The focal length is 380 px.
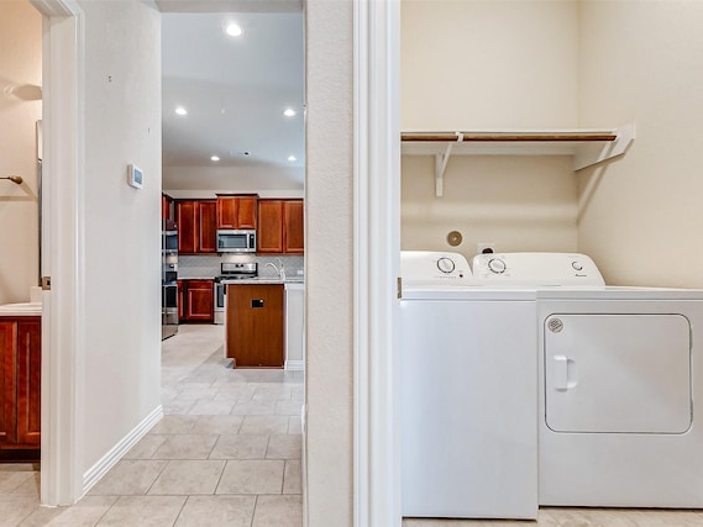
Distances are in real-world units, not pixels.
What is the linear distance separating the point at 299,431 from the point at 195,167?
20.2 ft

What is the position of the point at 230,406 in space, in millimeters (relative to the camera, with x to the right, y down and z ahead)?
(-866, 1021, 2700)

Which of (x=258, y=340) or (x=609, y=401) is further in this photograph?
(x=258, y=340)

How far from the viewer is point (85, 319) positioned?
164 centimetres

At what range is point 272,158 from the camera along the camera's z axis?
671cm

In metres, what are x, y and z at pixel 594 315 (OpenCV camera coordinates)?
(0.97, 0.21, 1.57)

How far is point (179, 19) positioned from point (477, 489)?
356 centimetres

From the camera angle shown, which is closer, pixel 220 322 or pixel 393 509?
pixel 393 509

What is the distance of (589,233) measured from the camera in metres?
2.20

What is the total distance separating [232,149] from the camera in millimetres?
6228

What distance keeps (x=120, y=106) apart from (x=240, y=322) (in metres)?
2.35

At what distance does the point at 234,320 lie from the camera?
151 inches

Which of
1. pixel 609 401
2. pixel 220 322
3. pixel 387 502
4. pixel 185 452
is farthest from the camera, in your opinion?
pixel 220 322

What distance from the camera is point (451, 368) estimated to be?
4.96 feet

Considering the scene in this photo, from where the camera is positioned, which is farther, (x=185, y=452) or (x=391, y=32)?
(x=185, y=452)

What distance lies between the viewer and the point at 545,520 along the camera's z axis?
1514 millimetres

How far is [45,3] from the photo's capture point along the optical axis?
1.46 metres

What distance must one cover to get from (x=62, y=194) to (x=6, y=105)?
4.40ft

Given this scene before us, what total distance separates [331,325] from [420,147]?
136 cm

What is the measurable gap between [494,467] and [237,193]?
22.1ft

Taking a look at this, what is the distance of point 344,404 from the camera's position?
1.08 m

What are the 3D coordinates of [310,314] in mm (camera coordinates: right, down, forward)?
(-117, 143, 1081)

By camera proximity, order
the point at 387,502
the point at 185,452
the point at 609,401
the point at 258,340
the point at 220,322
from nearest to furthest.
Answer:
1. the point at 387,502
2. the point at 609,401
3. the point at 185,452
4. the point at 258,340
5. the point at 220,322
